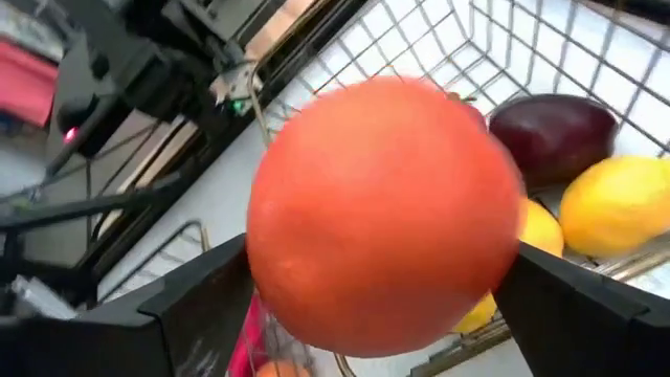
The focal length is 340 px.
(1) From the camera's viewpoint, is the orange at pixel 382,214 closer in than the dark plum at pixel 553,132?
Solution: yes
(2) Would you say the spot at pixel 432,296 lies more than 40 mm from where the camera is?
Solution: yes
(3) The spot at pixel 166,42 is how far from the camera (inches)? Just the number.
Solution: 17.7
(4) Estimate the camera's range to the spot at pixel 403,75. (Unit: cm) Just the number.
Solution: 37.8
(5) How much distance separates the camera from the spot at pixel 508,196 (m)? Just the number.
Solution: 0.074
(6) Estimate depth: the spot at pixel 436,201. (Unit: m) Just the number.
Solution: 0.065
